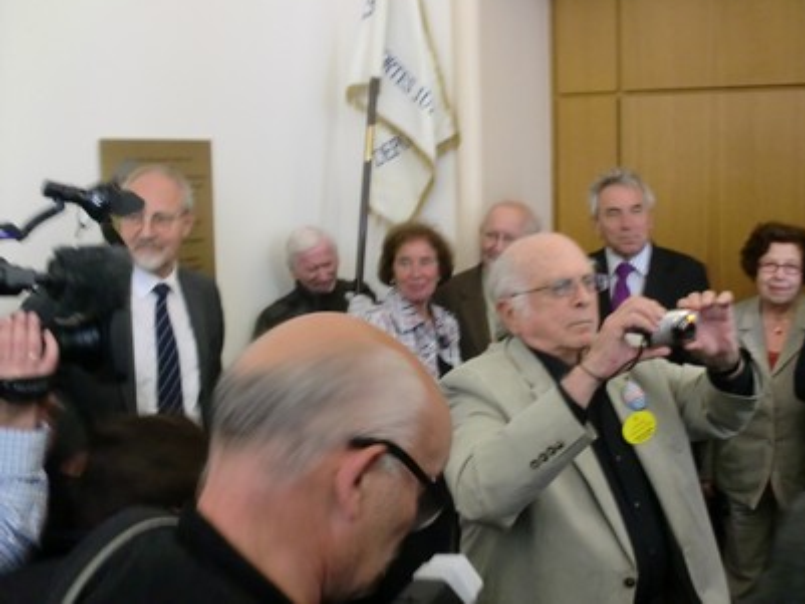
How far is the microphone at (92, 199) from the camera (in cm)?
203.6
